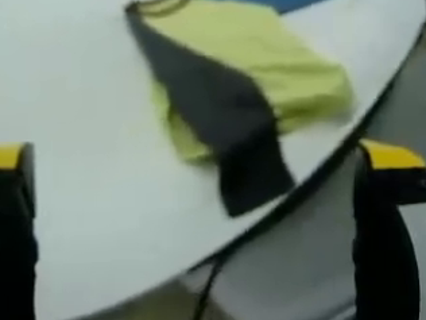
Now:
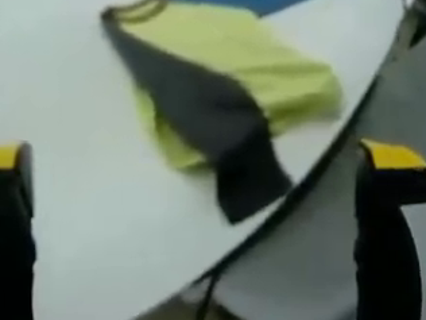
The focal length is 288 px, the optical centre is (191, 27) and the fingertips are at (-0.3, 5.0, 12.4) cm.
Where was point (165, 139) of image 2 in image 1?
[175, 129]
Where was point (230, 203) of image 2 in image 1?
[231, 198]
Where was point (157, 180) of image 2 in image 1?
[164, 172]
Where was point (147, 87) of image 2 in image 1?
[164, 80]
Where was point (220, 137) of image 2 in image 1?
[227, 133]
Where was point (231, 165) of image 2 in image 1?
[235, 161]
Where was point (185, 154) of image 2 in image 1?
[193, 146]
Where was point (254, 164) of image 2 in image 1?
[258, 161]
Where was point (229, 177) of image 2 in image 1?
[232, 173]
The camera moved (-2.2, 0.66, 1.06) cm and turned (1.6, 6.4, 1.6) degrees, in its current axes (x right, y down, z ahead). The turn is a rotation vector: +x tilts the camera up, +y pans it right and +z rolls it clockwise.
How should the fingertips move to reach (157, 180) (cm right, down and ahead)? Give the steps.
Match in image 1: (164, 172)
Lens distortion: too large to triangulate
Depth by eye ≈ 29.0 cm
Right of the camera ≈ -3.9 cm
Down from the camera ≈ 17.3 cm
Offset = (right, down, depth) - fingertips = (-3.9, 17.3, 29.0) - (-0.3, 5.0, 12.4) = (-3.6, 12.3, 16.6) cm
Would closing now pinch that exact spot? no
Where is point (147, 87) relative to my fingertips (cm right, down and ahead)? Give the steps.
Match in image 1: (164, 80)
Lens distortion: small
With the camera's turn undone = (164, 80) rotated by (-1.6, -6.4, -1.6) degrees = (132, 91)
Shift in x = 132 - 147 = -15 px
Pixels from centre = 132 - 191 = -59 px
Depth = (focal length · move right - pixels from centre · move ahead) / shift = (288 · (-2.2) - (-59) · 1.06) / (-15) = (-633.6 - (-62.54)) / (-15) = -571.06 / (-15) = 38.1 cm
Right of the camera ≈ -6.0 cm
Down from the camera ≈ 8.1 cm
Offset = (right, down, depth) - fingertips = (-6.0, 8.1, 38.1) - (-0.3, 5.0, 12.4) = (-5.7, 3.1, 25.7) cm
Would closing now pinch that exact spot? no
